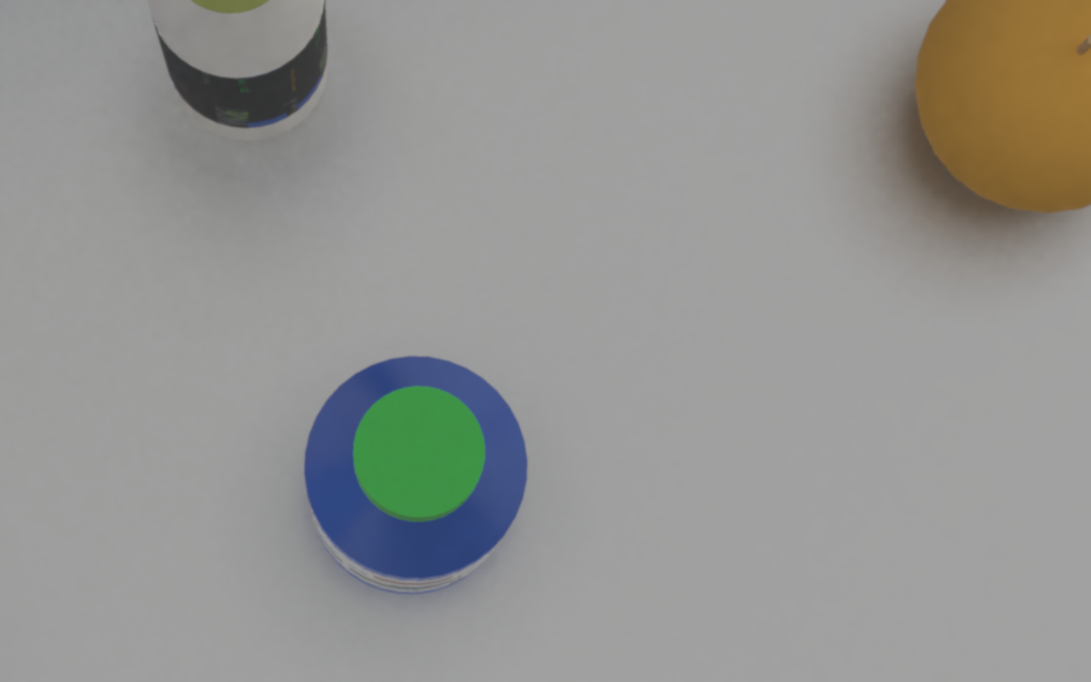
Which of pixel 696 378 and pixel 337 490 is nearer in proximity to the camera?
pixel 337 490

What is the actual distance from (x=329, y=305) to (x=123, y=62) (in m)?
0.09

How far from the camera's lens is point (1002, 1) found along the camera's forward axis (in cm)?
65.2

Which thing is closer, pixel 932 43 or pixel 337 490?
pixel 337 490

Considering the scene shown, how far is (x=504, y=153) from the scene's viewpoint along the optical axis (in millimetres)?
696

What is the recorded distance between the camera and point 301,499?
2.223ft

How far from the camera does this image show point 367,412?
0.57m

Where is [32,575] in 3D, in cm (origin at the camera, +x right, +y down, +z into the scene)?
(-13.6, 6.2, 66.9)

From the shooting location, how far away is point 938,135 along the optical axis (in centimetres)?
66.8

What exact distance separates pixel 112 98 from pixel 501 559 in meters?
0.17

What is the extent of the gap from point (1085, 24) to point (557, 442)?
178 mm

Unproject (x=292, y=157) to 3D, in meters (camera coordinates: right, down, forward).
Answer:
(-0.069, -0.051, 0.691)

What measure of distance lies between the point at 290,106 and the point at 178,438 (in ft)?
0.31

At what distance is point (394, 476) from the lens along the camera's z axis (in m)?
0.57

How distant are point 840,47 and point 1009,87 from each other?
2.87 inches

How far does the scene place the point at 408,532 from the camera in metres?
0.59

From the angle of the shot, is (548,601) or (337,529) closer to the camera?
(337,529)

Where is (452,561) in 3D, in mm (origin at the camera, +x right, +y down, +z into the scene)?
(-22, 52, 599)

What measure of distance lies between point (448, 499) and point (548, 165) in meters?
0.15

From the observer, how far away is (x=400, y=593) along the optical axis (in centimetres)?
67.4

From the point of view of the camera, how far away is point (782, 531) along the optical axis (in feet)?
2.25
